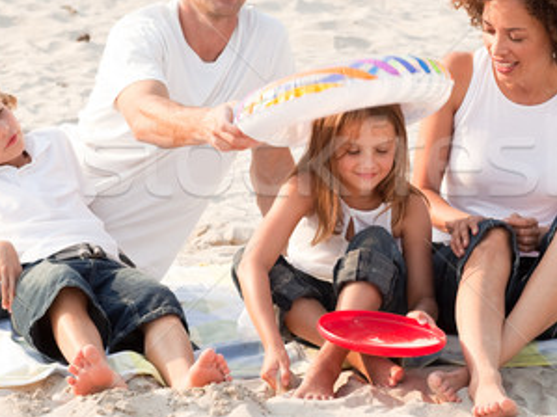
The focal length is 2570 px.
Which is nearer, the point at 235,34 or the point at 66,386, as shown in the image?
the point at 66,386

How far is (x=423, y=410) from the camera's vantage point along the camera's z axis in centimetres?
660

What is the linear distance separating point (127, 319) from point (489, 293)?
1.02 meters

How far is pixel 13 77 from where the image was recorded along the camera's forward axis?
14106 mm

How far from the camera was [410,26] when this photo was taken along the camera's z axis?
1574 cm

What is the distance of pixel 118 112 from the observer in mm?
8026

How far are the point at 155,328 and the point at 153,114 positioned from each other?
64cm

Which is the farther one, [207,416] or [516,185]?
[516,185]

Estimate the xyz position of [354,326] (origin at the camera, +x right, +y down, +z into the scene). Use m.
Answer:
(0.21, 0.32, 6.93)

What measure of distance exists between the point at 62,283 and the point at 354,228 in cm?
99

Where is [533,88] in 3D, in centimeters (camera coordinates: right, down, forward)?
(79, -37, 791)

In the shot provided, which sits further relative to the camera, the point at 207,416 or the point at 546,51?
the point at 546,51

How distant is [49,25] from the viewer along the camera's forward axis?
50.5ft

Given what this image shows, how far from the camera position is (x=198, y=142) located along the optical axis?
23.6 feet

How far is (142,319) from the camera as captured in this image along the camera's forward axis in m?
7.13

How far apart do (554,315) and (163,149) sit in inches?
59.7

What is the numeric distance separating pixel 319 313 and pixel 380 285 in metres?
0.39

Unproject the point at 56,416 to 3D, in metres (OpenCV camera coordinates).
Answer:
(-0.55, 0.51, 6.38)

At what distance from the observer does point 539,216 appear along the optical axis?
310 inches

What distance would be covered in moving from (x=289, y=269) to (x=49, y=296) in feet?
2.89

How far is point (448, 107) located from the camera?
793cm
